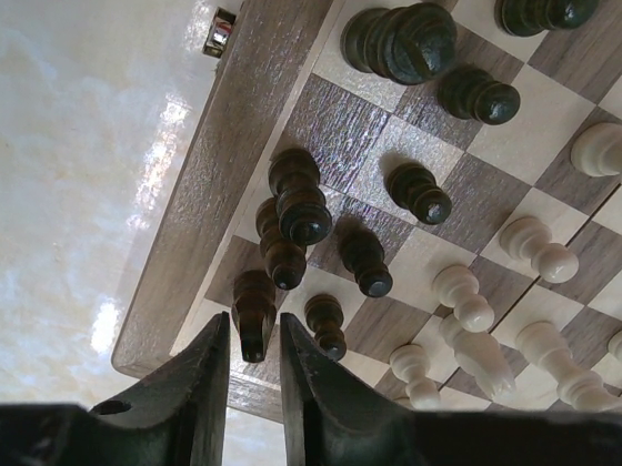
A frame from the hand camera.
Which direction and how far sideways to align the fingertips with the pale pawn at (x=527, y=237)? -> 9.7cm right
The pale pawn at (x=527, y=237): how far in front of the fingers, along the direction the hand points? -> 2.5cm
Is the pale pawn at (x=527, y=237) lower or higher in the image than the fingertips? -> higher
